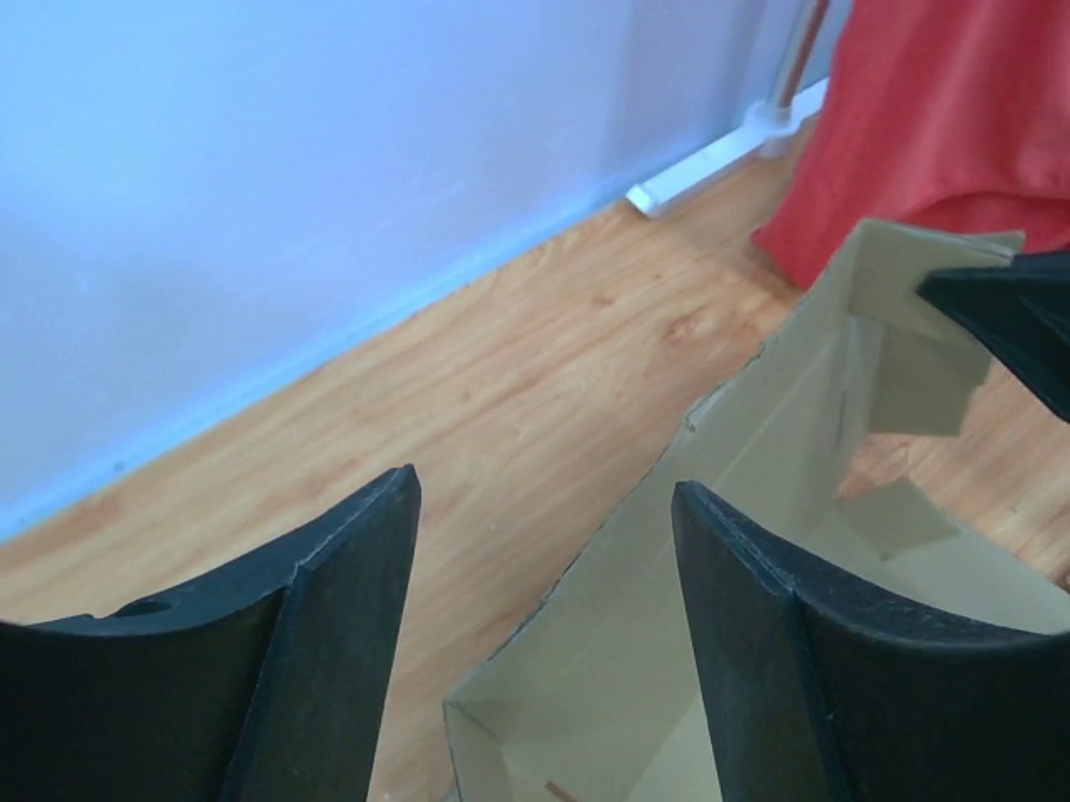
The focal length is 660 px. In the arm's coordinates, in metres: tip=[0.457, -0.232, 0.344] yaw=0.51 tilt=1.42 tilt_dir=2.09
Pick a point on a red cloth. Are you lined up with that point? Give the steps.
Red cloth: at (942, 132)
Spot straight below the gripper: (551, 587)
Error right in the picture ≈ 0.255 m
Error up in the picture ≈ 0.331 m
Picture right, in the arm's axes = (cos(yaw), sin(yaw)) = (cos(0.51), sin(0.51)) = (0.873, 0.488)
Picture up, in the arm's axes = (-sin(yaw), cos(yaw)) = (-0.488, 0.873)
Move = error right × picture right + error up × picture up = 0.255 × (0.873, 0.488) + 0.331 × (-0.488, 0.873) = (0.061, 0.413) m
Target = tip + move = (0.457, -0.232) + (0.061, 0.413) = (0.518, 0.181) m
Distance to move = √(0.061² + 0.413²) = 0.417 m
Lined up (within 0.02 m)? 0.417 ≥ 0.02, so no
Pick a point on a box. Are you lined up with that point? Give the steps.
Box: at (841, 385)
Spot straight below the gripper: (551, 587)
Error right in the picture ≈ 0.142 m
Error up in the picture ≈ 0.123 m
Picture right, in the arm's axes = (cos(yaw), sin(yaw)) = (cos(0.51), sin(0.51)) = (0.873, 0.488)
Picture up, in the arm's axes = (-sin(yaw), cos(yaw)) = (-0.488, 0.873)
Move = error right × picture right + error up × picture up = 0.142 × (0.873, 0.488) + 0.123 × (-0.488, 0.873) = (0.064, 0.177) m
Target = tip + move = (0.457, -0.232) + (0.064, 0.177) = (0.521, -0.055) m
Distance to move = √(0.064² + 0.177²) = 0.188 m
Lined up (within 0.02 m)? 0.188 ≥ 0.02, so no
